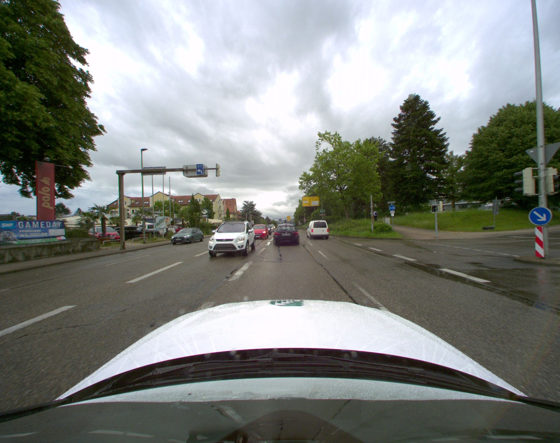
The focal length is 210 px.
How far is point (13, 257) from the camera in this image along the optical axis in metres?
10.1

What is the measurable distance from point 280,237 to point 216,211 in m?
71.2

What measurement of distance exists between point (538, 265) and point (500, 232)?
14.5 metres

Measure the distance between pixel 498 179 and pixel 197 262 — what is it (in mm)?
33531

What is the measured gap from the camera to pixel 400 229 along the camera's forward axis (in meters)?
22.8

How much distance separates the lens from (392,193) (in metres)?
42.5

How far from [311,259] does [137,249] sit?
45.5 feet

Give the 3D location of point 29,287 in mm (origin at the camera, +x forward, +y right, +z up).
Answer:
(5781, -7033, -1834)

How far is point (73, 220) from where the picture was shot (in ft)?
91.2

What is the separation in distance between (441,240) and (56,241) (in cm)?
2467

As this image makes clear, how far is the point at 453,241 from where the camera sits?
13.9m

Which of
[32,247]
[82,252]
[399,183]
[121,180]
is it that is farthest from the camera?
[399,183]

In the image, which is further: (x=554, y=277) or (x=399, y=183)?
(x=399, y=183)

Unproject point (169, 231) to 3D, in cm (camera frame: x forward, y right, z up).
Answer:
(2506, -1370, -129)

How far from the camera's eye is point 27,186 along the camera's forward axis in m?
16.3

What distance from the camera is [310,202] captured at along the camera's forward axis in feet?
142

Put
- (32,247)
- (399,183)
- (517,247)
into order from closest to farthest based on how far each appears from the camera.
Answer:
1. (517,247)
2. (32,247)
3. (399,183)

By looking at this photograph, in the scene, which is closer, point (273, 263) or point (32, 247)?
point (273, 263)

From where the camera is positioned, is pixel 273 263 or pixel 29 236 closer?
pixel 273 263

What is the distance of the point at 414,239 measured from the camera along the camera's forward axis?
17208mm

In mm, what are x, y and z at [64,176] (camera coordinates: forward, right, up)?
(14917, -15594, 3100)

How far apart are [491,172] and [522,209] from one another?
5.97 m

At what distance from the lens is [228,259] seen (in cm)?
910
